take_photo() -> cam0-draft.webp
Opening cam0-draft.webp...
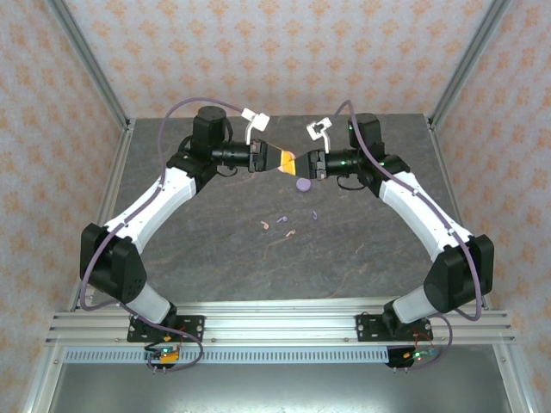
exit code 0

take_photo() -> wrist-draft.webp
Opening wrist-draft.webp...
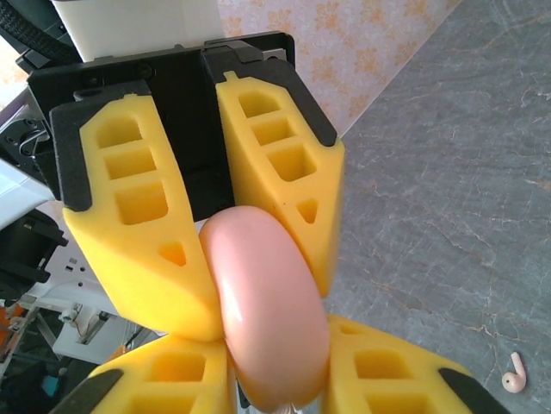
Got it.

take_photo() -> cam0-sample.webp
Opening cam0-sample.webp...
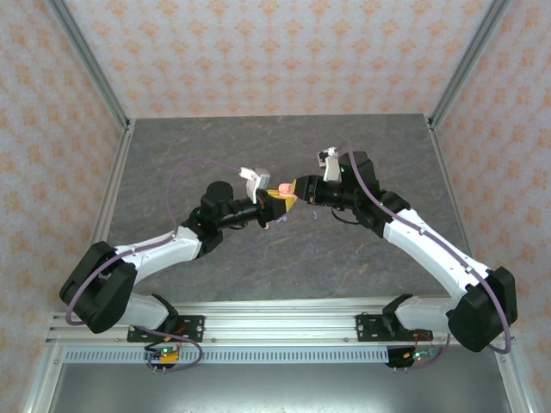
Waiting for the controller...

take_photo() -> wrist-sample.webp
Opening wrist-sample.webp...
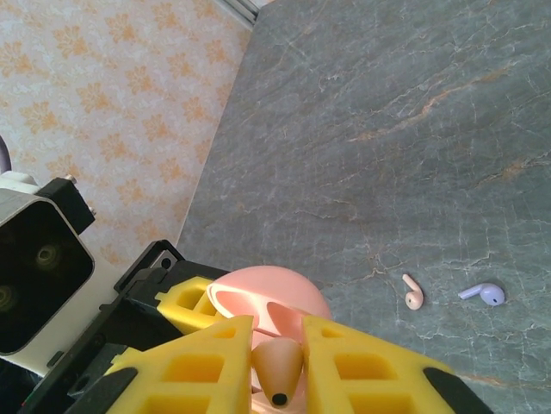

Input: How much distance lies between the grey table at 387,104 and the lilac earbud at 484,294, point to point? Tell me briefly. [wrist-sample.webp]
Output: My estimate is 0.236 metres.
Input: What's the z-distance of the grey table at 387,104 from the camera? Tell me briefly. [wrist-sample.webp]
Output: The grey table at 387,104 sits about 0.397 metres away.
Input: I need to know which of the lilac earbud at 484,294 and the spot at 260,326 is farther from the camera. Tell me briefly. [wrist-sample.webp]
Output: The lilac earbud at 484,294 sits farther back.
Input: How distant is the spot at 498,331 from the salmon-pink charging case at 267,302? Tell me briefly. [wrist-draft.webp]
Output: It comes to 0.346 metres.
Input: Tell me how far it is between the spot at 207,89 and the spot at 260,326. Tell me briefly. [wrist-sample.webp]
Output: Estimated: 0.731 metres.
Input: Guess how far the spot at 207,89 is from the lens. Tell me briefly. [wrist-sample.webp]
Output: About 0.759 metres.
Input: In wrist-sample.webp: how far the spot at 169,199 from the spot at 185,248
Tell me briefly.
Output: 0.147 metres or so.
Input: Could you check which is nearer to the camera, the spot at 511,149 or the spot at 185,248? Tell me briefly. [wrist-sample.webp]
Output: The spot at 511,149 sits closer.
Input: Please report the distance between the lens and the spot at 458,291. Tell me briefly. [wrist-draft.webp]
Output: About 0.364 metres from the camera.
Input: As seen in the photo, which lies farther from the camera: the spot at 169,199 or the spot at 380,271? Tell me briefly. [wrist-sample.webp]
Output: It would be the spot at 169,199.
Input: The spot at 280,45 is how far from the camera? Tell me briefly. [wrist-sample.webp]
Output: Looks like 0.617 metres.
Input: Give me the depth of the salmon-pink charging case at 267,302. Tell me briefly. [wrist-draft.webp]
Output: Estimated at 0.063 metres.
